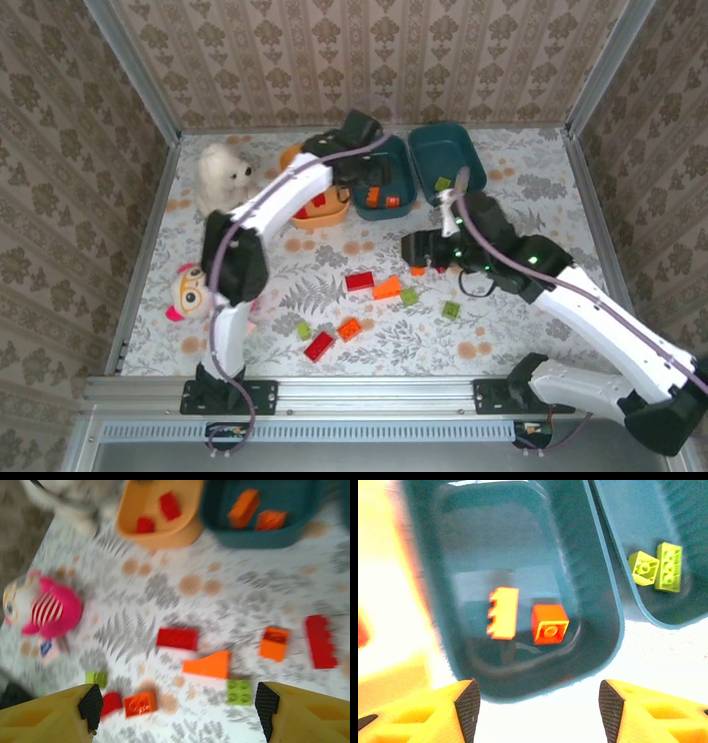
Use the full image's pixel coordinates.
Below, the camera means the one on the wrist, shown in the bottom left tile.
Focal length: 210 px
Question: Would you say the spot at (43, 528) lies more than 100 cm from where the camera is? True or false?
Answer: False

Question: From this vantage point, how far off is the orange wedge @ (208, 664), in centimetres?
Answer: Approximately 29.4 cm

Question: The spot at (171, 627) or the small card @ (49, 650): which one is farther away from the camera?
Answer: The small card @ (49, 650)

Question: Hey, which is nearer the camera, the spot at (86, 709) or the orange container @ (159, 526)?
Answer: The spot at (86, 709)

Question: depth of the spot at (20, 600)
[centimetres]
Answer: Approximately 43.8 cm

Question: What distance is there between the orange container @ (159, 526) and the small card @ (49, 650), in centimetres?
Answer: Approximately 33.9 cm

